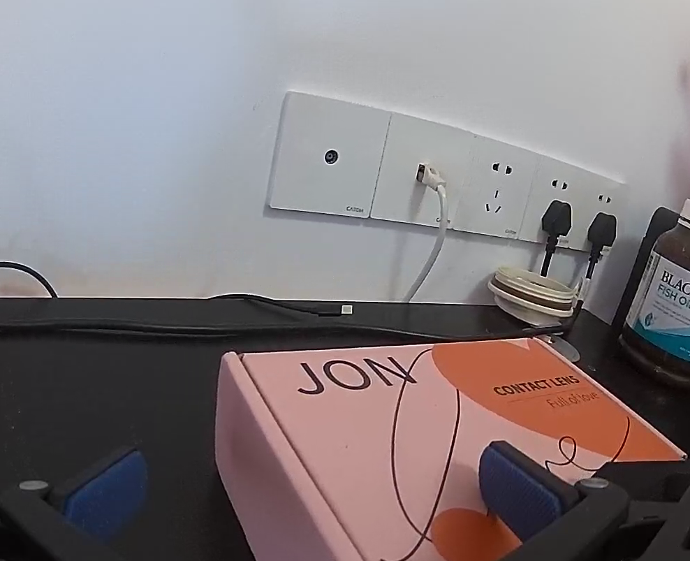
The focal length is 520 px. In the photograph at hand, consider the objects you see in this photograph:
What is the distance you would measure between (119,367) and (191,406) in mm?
53

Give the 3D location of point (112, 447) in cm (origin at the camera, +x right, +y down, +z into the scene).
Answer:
(-10.6, 7.5, 21.2)

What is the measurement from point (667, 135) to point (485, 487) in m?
0.63

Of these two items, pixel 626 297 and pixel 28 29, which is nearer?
pixel 28 29

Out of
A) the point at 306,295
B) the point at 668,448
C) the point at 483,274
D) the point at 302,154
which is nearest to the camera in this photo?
the point at 668,448

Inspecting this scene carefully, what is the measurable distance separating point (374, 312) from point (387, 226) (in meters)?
0.08

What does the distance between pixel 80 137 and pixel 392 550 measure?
0.32 metres

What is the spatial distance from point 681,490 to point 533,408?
0.266 feet

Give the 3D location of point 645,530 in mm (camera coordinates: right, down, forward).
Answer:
(58, 45, 79)

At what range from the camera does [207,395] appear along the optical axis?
0.890 feet

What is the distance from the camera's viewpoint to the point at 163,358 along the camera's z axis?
11.64 inches

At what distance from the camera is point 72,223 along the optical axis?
335 millimetres

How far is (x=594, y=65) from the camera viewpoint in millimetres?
484

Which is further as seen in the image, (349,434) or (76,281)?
(76,281)

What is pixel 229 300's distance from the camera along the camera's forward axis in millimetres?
389

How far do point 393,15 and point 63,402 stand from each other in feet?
1.18

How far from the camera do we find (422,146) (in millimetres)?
427

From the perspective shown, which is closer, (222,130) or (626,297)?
(222,130)

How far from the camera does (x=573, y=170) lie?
0.51 meters

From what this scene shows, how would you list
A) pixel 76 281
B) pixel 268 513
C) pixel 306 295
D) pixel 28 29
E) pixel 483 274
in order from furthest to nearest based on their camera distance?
1. pixel 483 274
2. pixel 306 295
3. pixel 76 281
4. pixel 28 29
5. pixel 268 513

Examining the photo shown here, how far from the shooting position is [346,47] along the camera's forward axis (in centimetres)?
37.5

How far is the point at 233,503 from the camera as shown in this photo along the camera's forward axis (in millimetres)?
192

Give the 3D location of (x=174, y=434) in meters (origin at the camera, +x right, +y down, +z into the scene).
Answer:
(-0.082, 0.073, 0.233)
